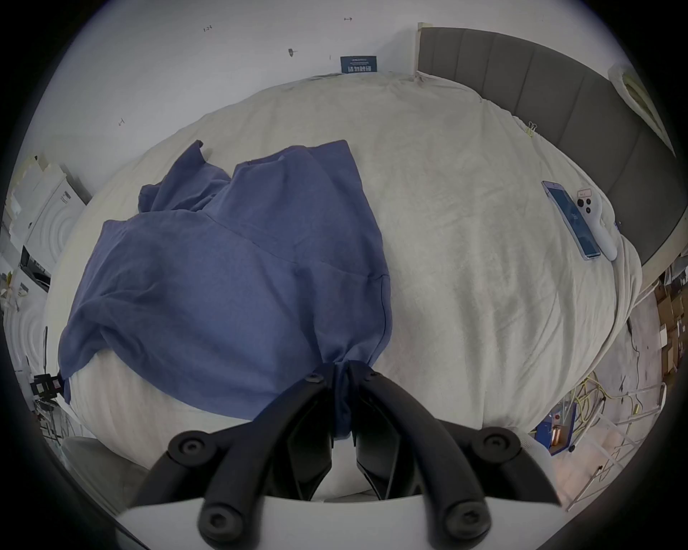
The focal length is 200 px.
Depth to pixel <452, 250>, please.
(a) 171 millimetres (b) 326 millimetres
(a) 171 millimetres
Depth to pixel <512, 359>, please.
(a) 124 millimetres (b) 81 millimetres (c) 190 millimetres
(a) 124 millimetres
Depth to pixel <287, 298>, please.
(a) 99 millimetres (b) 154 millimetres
(b) 154 millimetres
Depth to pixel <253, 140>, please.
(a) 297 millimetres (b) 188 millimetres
(a) 297 millimetres
